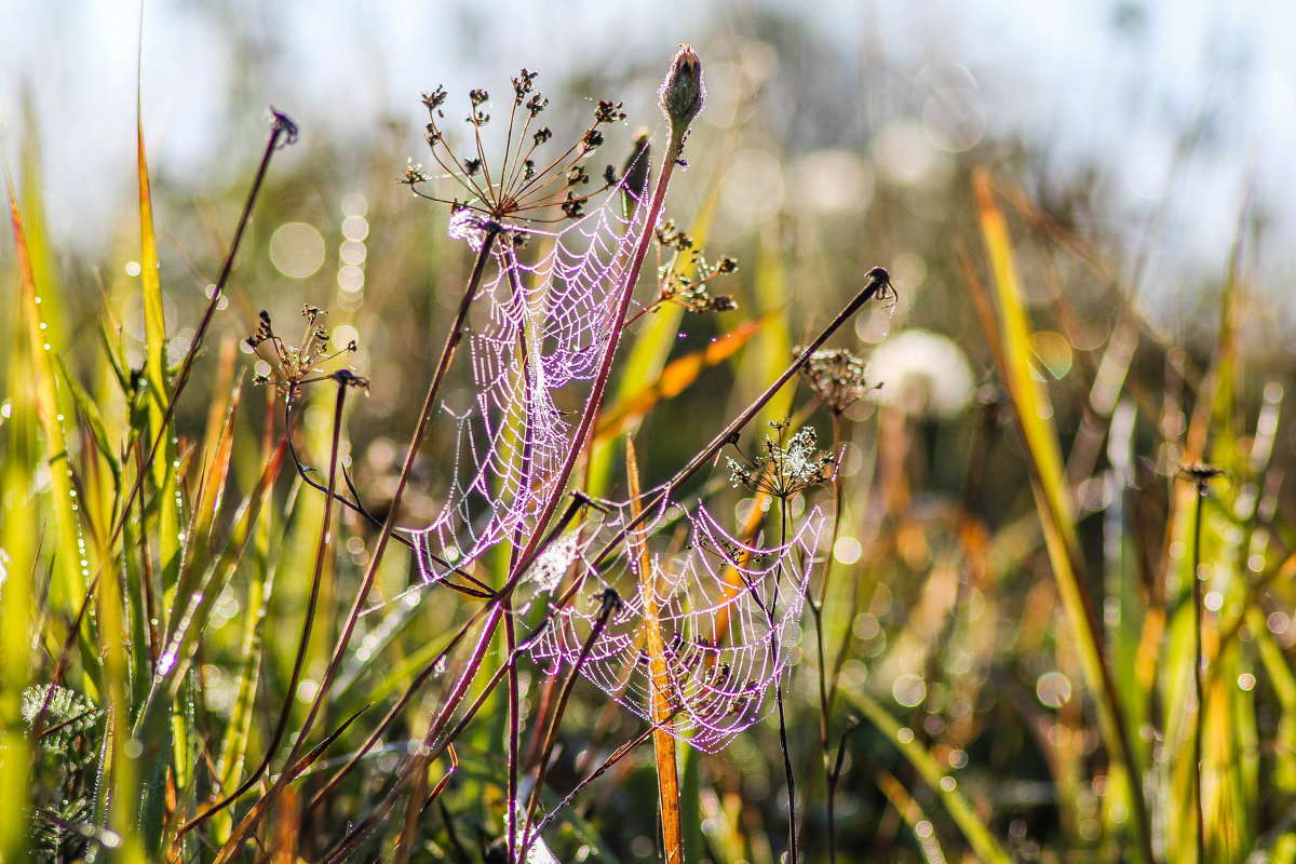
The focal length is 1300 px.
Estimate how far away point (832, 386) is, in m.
0.40
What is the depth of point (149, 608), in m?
0.38
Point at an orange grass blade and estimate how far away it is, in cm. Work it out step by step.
Pixel: (673, 380)
Opposite edges: (595, 434), (767, 315)
Apparent size = sqrt((767 - 595)^2 + (434 - 315)^2) = 209 px
Real size ≈ 7.4 cm
Distance from the camera = focal length * real size / apparent size = 1300 * 7.4 / 209 = 46.0 cm
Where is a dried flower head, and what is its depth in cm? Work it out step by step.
Pixel: (517, 160)
Opposite edges: (410, 162), (613, 170)
Apparent size = sqrt((613 - 410)^2 + (170 - 162)^2) = 203 px
Real size ≈ 5.4 cm
Distance from the camera = focal length * real size / apparent size = 1300 * 5.4 / 203 = 34.6 cm
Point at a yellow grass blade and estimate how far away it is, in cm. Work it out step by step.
Pixel: (158, 381)
Opposite edges: (138, 121), (174, 583)
Apparent size = sqrt((174 - 138)^2 + (583 - 121)^2) = 463 px
Real size ≈ 13.7 cm
Distance from the camera = focal length * real size / apparent size = 1300 * 13.7 / 463 = 38.5 cm
